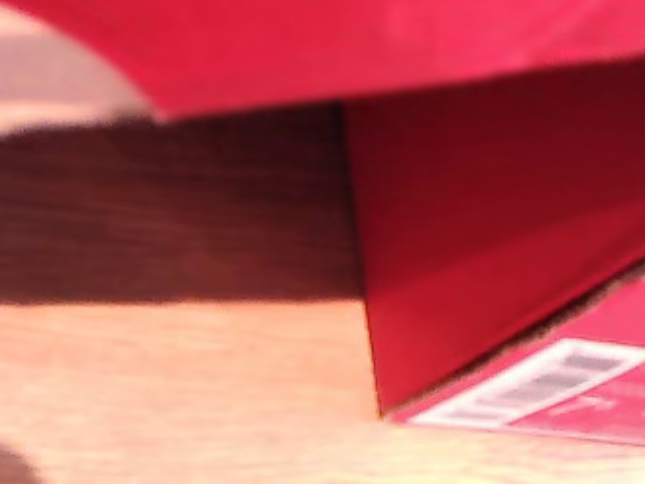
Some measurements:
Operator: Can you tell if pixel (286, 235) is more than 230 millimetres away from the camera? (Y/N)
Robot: N
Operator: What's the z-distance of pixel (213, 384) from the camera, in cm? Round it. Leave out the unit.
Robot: 16
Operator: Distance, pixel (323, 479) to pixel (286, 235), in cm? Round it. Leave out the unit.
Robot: 5
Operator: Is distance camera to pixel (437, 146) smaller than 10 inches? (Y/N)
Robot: Y
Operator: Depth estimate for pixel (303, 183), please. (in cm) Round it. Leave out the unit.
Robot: 19
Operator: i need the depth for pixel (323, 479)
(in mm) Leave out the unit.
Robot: 158
